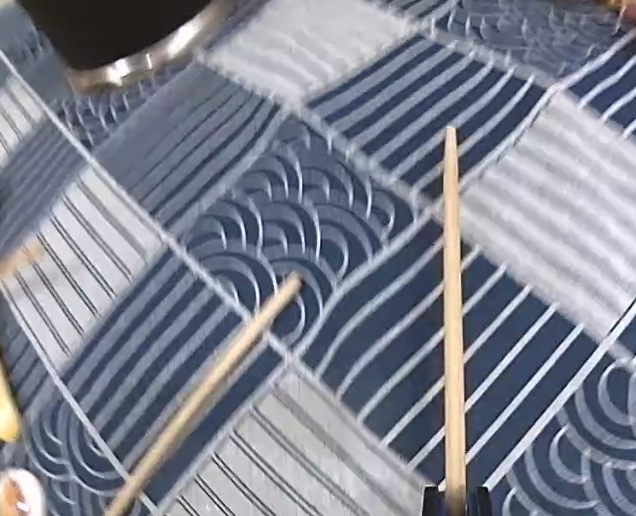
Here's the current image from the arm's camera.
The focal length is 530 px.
Given point (306,361) and point (611,10), return the one closer to the camera.
point (306,361)
Given point (273,402) and point (192,161), return the one closer to the camera.
point (273,402)
Camera distance of point (28,474)?
approximately 18.0 cm
What's the depth of point (325,229) in this frame?
approximately 18.4 cm
